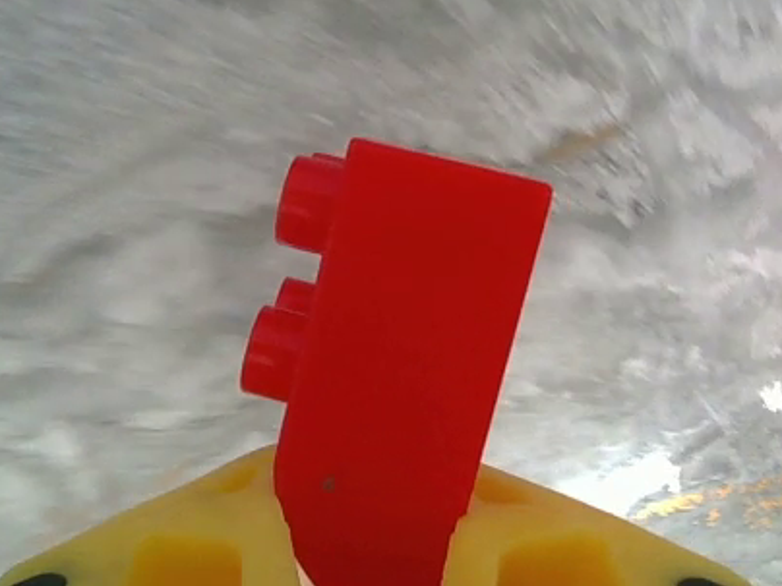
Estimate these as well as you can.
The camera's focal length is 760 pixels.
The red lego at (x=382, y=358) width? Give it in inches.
1.0 inches
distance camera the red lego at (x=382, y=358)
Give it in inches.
2.7 inches
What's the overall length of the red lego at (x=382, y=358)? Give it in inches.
1.5 inches
